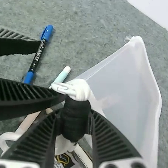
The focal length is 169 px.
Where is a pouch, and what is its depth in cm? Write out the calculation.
Location: (127, 89)
Endpoints: (108, 57), (157, 149)
Size in the image = sqrt((157 - 108)^2 + (149 - 57)^2) = 104 px
Physical size: about 17.7 cm
Depth = focal length * physical size / size in the image = 169 * 17.7 / 104 = 28.8 cm
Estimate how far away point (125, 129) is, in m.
0.269
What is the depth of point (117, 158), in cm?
8.1
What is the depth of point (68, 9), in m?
0.359
